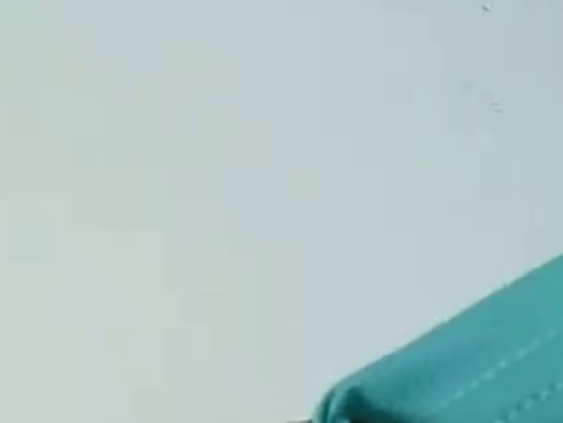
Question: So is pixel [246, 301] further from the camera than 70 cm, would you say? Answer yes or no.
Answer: No.

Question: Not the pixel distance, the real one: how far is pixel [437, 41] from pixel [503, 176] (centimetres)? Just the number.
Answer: 5.8

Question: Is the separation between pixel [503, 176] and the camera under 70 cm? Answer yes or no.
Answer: Yes.

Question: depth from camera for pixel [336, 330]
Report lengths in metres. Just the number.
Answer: 0.360

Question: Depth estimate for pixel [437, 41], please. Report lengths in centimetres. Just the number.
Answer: 31.9

